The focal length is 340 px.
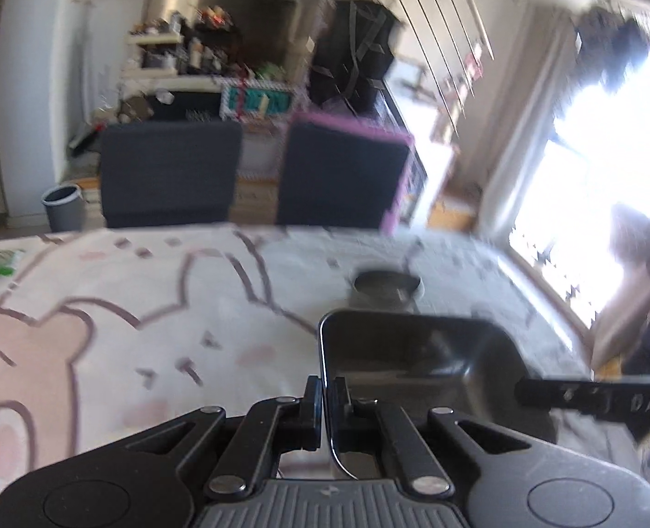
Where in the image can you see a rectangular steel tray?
(413, 355)

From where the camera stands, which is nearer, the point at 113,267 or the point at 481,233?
the point at 113,267

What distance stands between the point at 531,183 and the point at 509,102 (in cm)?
77.7

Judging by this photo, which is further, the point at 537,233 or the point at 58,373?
the point at 537,233

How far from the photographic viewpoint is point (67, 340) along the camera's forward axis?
318 millimetres

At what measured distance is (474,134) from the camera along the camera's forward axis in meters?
2.740

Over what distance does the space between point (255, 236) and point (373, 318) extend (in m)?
0.392

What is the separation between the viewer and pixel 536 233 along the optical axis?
257.5 centimetres

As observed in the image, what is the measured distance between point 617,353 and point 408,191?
183.8 centimetres

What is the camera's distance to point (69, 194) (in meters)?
1.592

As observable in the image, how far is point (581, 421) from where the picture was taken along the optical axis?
376 millimetres

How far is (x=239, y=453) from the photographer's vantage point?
0.067 meters

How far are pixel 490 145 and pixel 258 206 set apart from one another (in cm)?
213.1

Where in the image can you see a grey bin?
(65,205)

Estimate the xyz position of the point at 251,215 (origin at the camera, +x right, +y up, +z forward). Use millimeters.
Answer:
(-452, 303, 2089)

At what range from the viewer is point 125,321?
367mm

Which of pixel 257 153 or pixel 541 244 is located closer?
pixel 257 153

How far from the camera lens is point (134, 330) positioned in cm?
36.0

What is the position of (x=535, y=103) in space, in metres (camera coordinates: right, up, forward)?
(1.680, 1.362, 2.193)
